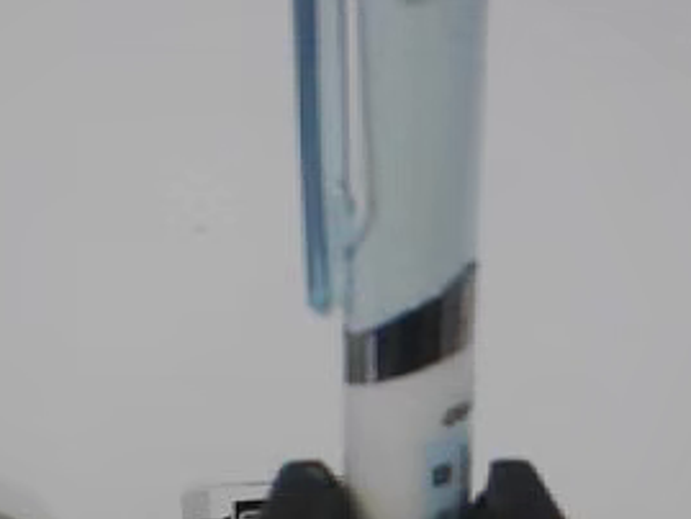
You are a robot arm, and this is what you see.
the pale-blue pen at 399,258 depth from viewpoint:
10.2 centimetres
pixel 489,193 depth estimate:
54.4 centimetres
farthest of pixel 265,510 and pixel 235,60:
Pixel 235,60
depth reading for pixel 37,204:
52.3 centimetres
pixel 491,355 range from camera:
44.9 centimetres
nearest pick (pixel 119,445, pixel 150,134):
Pixel 119,445
